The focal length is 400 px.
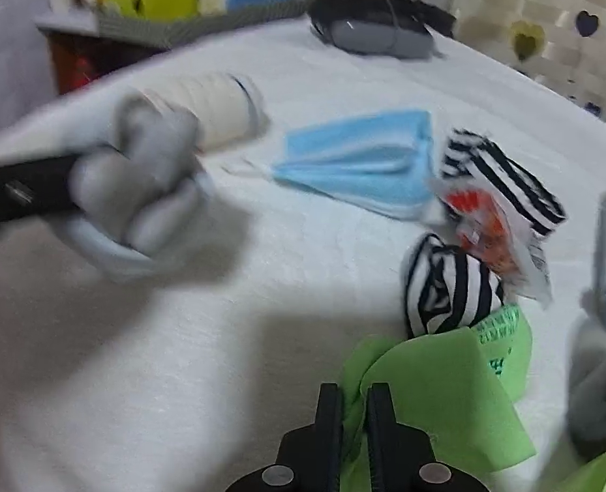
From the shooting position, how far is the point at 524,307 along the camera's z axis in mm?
177

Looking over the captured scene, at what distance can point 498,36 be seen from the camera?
540 millimetres

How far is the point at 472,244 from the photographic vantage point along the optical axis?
0.157 m

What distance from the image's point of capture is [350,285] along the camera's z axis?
179 millimetres

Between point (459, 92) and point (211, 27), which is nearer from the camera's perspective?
point (459, 92)

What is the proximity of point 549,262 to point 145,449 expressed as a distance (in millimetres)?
225

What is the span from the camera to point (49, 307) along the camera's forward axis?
15.7 cm

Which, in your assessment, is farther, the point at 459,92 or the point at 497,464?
the point at 459,92

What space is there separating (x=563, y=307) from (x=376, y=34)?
1.141 ft

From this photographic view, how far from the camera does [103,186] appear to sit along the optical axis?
0.094 metres

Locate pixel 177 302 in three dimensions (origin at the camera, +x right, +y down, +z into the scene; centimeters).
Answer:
(-5.4, 2.3, 16.6)

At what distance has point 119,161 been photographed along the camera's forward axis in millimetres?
99

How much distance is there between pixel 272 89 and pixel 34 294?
0.797 feet

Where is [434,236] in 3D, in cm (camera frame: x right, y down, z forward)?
(5.8, -0.5, 17.2)

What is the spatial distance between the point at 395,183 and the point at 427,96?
19.7 centimetres

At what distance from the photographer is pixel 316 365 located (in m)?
0.150

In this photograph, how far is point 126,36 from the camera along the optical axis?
0.466 metres

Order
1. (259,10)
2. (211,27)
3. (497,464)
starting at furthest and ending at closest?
(259,10) → (211,27) → (497,464)

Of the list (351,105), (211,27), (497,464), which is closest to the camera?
(497,464)

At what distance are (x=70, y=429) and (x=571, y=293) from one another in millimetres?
250

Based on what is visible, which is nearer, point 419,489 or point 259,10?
point 419,489

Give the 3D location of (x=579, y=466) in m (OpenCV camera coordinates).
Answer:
(0.113, 0.089, 0.118)

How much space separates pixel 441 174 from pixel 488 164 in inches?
1.41
